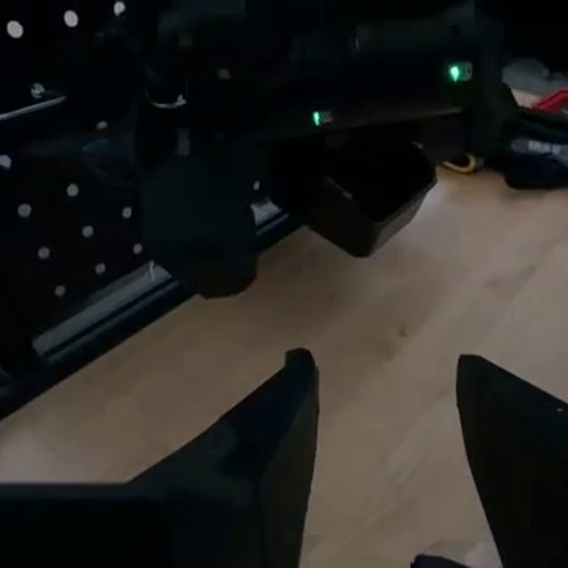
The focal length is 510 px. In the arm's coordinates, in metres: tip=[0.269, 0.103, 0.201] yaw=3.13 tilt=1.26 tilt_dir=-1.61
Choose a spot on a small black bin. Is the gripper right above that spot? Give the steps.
Small black bin: at (357, 186)
Where the gripper would land: below the image
Gap right in the image ≈ 0.010 m
Gap up in the image ≈ 0.260 m
Image right, in the arm's axes = (cos(yaw), sin(yaw)) = (cos(3.13), sin(3.13)) = (-1.000, 0.012)
Image up, in the arm's axes = (-sin(yaw), cos(yaw)) = (-0.012, -1.000)
Move = gap right × image right + gap up × image up = 0.010 × (-1.000, 0.012) + 0.260 × (-0.012, -1.000) = (-0.013, -0.260) m
New position = tip + move = (0.269, 0.103) + (-0.013, -0.260) = (0.256, -0.157) m
Length of the move = √((-0.013)² + (-0.260)²) = 0.260 m
Lined up (within 0.02 m)? 0.260 ≥ 0.02, so no
